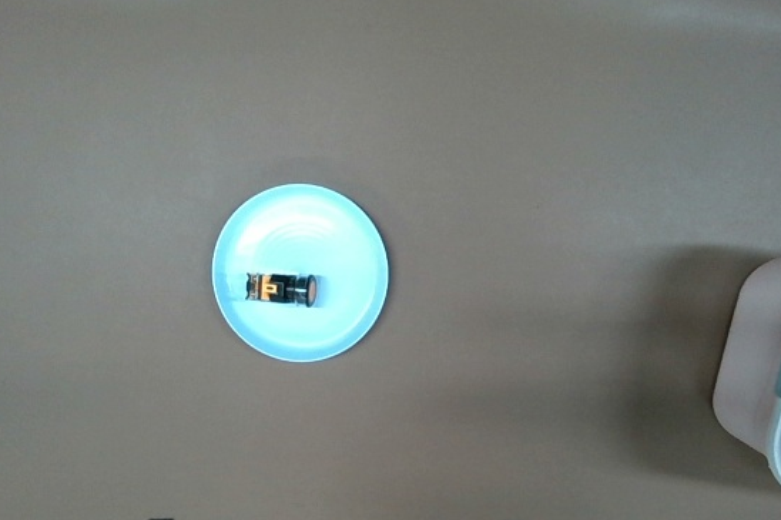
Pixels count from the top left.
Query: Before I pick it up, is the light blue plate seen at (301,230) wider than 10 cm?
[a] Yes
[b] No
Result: a
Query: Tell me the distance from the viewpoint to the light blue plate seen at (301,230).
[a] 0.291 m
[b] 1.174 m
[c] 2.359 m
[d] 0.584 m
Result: d
